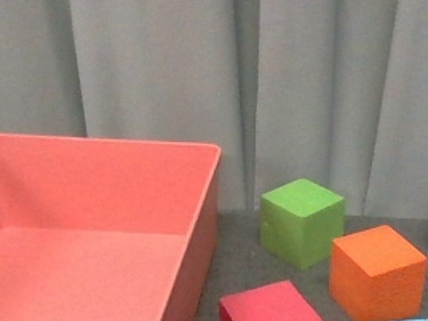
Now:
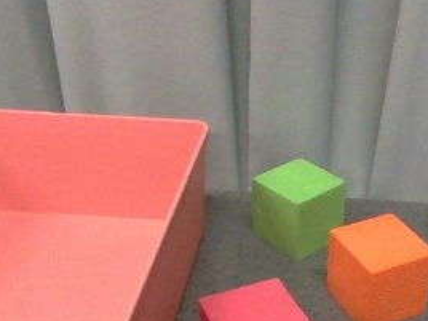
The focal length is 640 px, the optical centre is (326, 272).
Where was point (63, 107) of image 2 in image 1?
[85, 132]
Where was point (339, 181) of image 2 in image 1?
[338, 197]
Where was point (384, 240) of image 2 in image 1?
[380, 247]
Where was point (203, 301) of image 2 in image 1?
[223, 300]
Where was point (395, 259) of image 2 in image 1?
[391, 263]
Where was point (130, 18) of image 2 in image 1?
[149, 53]
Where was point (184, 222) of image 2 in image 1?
[202, 233]
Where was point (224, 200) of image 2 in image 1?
[233, 217]
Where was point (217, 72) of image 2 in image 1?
[227, 101]
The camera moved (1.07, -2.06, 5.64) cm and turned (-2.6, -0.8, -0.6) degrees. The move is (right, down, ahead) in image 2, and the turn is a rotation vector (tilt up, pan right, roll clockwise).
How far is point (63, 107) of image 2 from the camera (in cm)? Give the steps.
Same point in image 1: (85, 132)
Lens distortion: small
Corrected for the turn = (85, 132) rotated by (2.6, 0.8, 0.6) degrees = (94, 100)
Disparity in x = 94 - 63 = 31 px
Pixels from centre = 94 - 326 = -232 px
Depth = (focal length × move right - pixels from centre × move ahead) / disparity = (640 × 1.07 - (-232) × 5.64) / 31 = (684.8 - (-1308.48)) / 31 = 1993.28 / 31 = 64.3 cm
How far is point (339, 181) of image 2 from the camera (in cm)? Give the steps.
Same point in image 1: (338, 197)
Lens distortion: small
Corrected for the turn = (338, 197) rotated by (2.6, 0.8, 0.6) degrees = (348, 168)
Disparity in y = 168 - 181 = -13 px
Pixels from centre = 168 - 272 = -104 px
Depth = (focal length × move down - pixels from centre × move ahead) / disparity = (640 × (-2.06) - (-104) × 5.64) / (-13) = (-1318.4 - (-586.56)) / (-13) = -731.84 / (-13) = 56.3 cm
